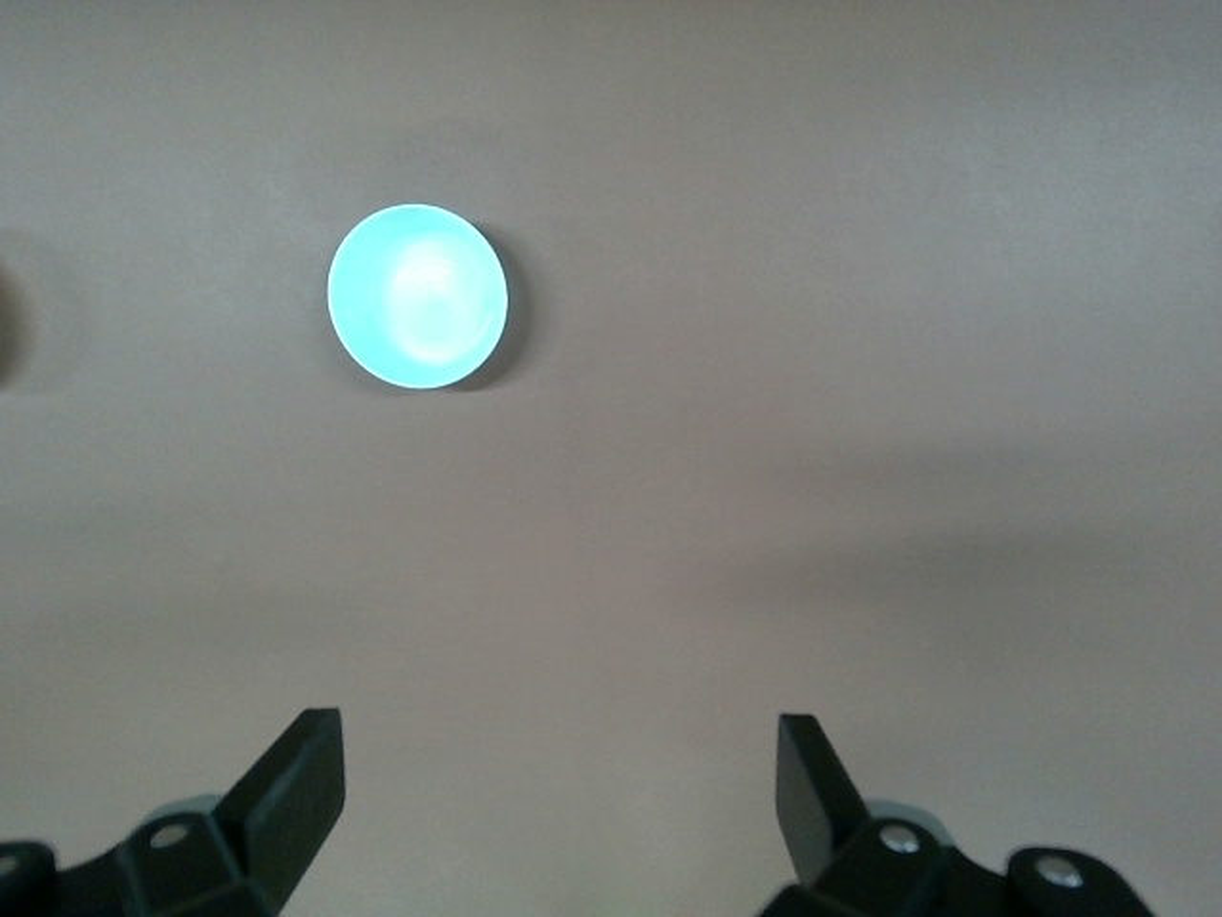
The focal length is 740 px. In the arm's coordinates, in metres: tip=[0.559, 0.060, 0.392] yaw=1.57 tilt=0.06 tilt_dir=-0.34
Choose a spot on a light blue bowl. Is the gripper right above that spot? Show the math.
Light blue bowl: pixel (417, 295)
Spot straight below the gripper: (605, 453)
Error right in the picture ≈ -0.134 m
Error up in the picture ≈ 0.116 m
Picture right, in the arm's axes = (cos(yaw), sin(yaw)) = (cos(1.57), sin(1.57)) = (0.001, 1.000)
Picture up, in the arm's axes = (-sin(yaw), cos(yaw)) = (-1.000, 0.001)
Move = error right × picture right + error up × picture up = -0.134 × (0.001, 1.000) + 0.116 × (-1.000, 0.001) = (-0.116, -0.134) m
Goal = tip + move = (0.559, 0.060) + (-0.116, -0.134) = (0.443, -0.074) m
Length of the move = √((-0.116)² + (-0.134)²) = 0.177 m
Lined up (within 0.02 m)? 0.177 ≥ 0.02, so no
